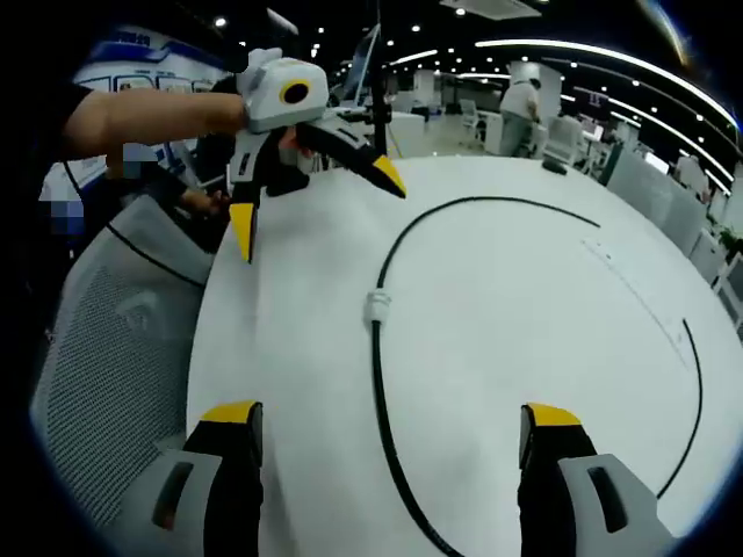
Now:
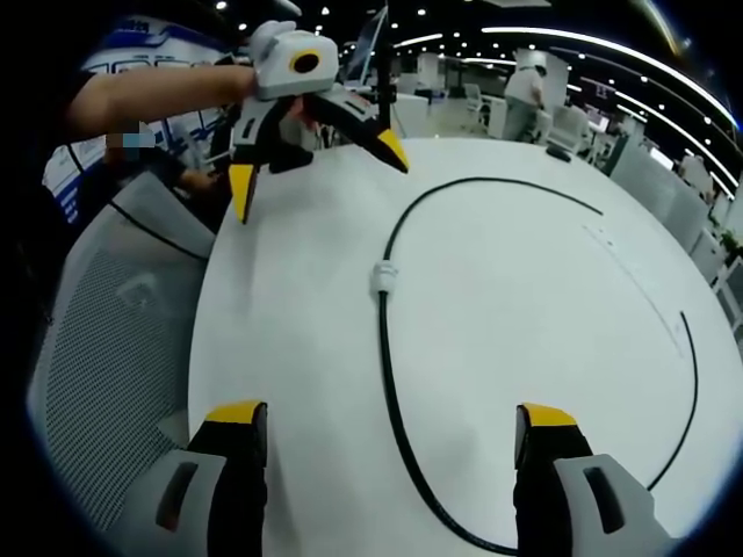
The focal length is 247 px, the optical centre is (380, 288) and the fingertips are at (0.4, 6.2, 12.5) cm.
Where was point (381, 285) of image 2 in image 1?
[374, 314]
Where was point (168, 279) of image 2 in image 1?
[167, 300]
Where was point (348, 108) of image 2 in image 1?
[342, 135]
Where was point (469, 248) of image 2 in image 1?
[466, 270]
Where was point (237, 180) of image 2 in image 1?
[238, 218]
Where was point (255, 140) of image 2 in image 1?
[252, 177]
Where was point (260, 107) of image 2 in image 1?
[254, 140]
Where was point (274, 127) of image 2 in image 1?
[271, 155]
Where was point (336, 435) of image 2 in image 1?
[332, 450]
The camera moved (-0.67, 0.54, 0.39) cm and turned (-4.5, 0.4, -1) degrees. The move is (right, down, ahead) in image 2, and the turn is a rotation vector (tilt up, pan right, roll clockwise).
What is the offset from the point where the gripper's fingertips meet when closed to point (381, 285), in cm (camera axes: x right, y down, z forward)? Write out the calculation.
Same point in image 1: (374, 314)
Lens distortion: small
Corrected for the turn = (374, 314) rotated by (4.5, -0.4, 1) degrees = (372, 294)
Shift in x = 372 - 381 = -9 px, too small to triangulate
Estimated depth ≈ 21.3 cm
Right of the camera = (x - centre x) × depth / focal length = (381 - 380) × 21.3 / 247 = 0.1 cm
Down from the camera = (y - centre y) × depth / focal length = (285 - 288) × 21.3 / 247 = -0.3 cm
Offset = (right, down, depth) - fingertips = (0.1, -0.3, 21.3) - (0.4, 6.2, 12.5) = (-0.3, -6.5, 8.8) cm
If I closed now, would that point be between the fingertips? no
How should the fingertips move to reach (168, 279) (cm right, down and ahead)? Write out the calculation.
Same point in image 1: (167, 300)
Lens distortion: too large to triangulate
Estimated depth ≈ 20.5 cm
Right of the camera ≈ -24.3 cm
Down from the camera ≈ -1.1 cm
Offset = (right, down, depth) - fingertips = (-24.3, -1.1, 20.5) - (0.4, 6.2, 12.5) = (-24.7, -7.3, 8.0) cm
If I closed now, would that point be between the fingertips? no
